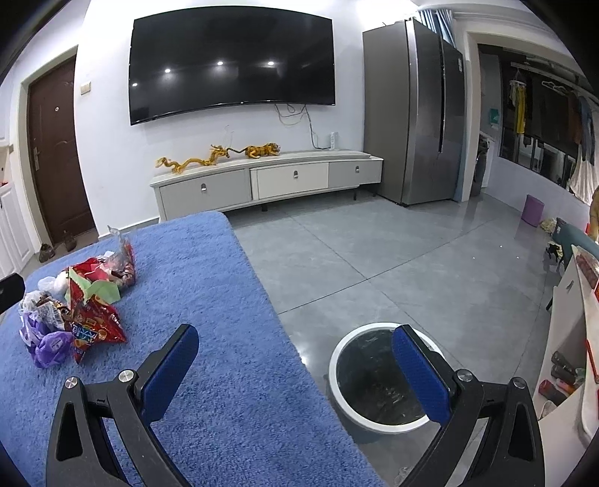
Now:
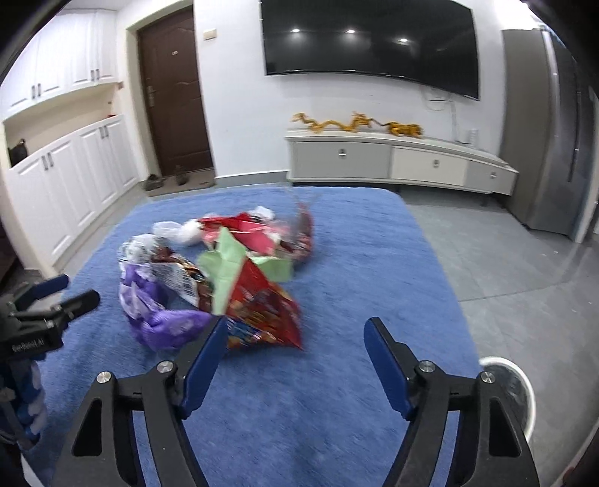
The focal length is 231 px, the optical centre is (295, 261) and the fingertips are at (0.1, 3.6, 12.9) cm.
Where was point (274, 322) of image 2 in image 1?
[102, 324]
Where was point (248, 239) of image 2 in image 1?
[94, 276]
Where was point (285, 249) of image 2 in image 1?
[116, 277]
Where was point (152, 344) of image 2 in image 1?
[43, 361]
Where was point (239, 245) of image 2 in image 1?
[83, 280]
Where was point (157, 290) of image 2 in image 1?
[43, 327]
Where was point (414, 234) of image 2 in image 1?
[225, 239]
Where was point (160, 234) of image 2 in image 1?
[43, 289]
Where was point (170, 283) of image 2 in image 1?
[49, 319]
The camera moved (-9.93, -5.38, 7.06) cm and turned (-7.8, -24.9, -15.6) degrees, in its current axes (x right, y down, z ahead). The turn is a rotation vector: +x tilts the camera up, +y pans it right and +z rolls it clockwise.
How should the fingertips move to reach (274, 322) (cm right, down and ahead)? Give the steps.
Match in image 1: (102, 324)
Lens distortion: large, but it mostly cancels out here
With the camera's turn undone = (102, 324) rotated by (7.8, 24.9, 15.6) degrees = (230, 251)
Parallax in y = 251 - 322 = -71 px
Pixels from centre = 251 - 261 = -10 px
Depth = (focal length × move down - pixels from centre × move ahead) / parallax = (231 × (-5.38) - (-10) × 7.06) / (-71) = (-1242.78 - (-70.6)) / (-71) = -1172.18 / (-71) = 16.5 cm
Right of the camera ≈ -1.6 cm
Down from the camera ≈ 4.5 cm
Offset = (right, down, depth) - fingertips = (-1.6, 4.5, 16.5) - (0.1, 3.6, 12.9) = (-1.7, 0.9, 3.6) cm
Is that point where the fingertips would close? no
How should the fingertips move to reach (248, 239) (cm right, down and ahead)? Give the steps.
Match in image 1: (94, 276)
Lens distortion: too large to triangulate
Estimated depth ≈ 25.4 cm
Right of the camera = (x - centre x) × depth / focal length = (248 - 295) × 25.4 / 231 = -5.2 cm
Down from the camera = (y - centre y) × depth / focal length = (239 - 261) × 25.4 / 231 = -2.4 cm
Offset = (right, down, depth) - fingertips = (-5.2, -2.4, 25.4) - (0.1, 3.6, 12.9) = (-5.3, -6.0, 12.5) cm
Is that point where the fingertips would close? no
